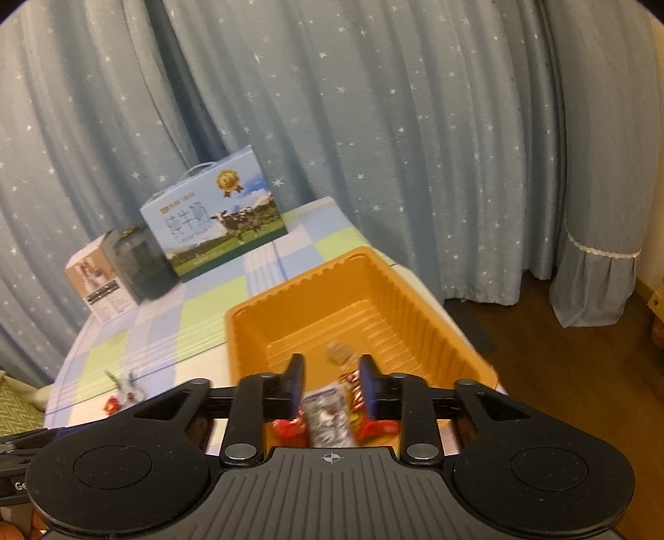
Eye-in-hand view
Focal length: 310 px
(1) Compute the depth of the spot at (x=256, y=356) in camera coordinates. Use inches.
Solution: 14.9 inches.
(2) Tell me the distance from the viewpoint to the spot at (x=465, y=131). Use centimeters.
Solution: 87.1 centimeters.
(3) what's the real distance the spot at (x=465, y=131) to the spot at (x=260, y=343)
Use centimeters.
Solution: 92.7 centimeters.
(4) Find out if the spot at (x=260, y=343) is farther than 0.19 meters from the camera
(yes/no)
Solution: Yes.
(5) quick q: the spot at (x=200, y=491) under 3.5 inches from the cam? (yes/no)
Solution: Yes.
